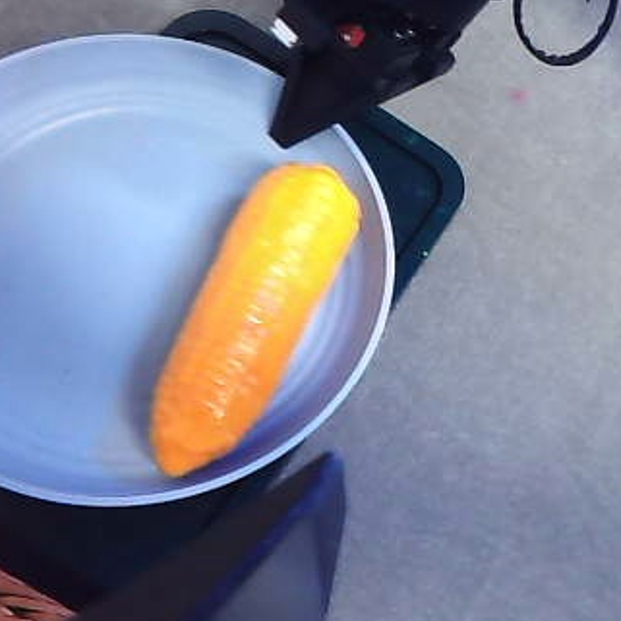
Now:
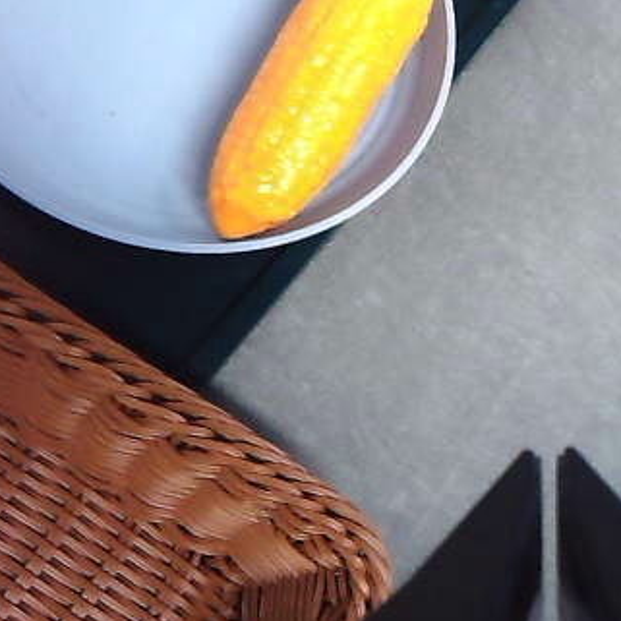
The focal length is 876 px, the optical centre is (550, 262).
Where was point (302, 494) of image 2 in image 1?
out of view
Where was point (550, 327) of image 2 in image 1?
[519, 523]
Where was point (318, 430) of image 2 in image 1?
out of view
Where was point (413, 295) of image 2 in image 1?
[376, 507]
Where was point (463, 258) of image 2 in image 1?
[425, 462]
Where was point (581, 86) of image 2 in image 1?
[529, 275]
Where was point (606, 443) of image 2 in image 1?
out of view
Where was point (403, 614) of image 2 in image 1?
on the gripper
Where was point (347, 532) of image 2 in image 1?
out of view
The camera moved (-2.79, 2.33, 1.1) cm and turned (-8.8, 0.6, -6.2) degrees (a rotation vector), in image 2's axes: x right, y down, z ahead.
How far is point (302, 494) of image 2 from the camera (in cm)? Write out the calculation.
Same point in image 1: out of view, so can't triangulate
Estimated depth ≈ 28.6 cm
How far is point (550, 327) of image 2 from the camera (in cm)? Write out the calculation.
Same point in image 1: (519, 523)
Lens distortion: small
With the camera's turn undone = (519, 523) rotated by (8.8, -0.6, 6.2) degrees = (491, 377)
Disparity in x = 491 − 550 = -59 px
Pixels from centre = 491 − 550 = -59 px
Depth = (focal length × move right − pixels from centre × move ahead) ÷ disparity = (876 × (-2.79) − (-59) × 1.1) ÷ (-59) = (-2444.04 − (-64.9)) ÷ (-59) = -2379.14 ÷ (-59) = 40.3 cm
